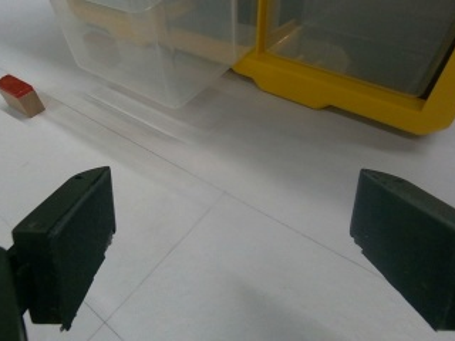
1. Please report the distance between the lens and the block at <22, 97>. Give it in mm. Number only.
239
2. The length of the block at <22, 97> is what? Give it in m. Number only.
0.040
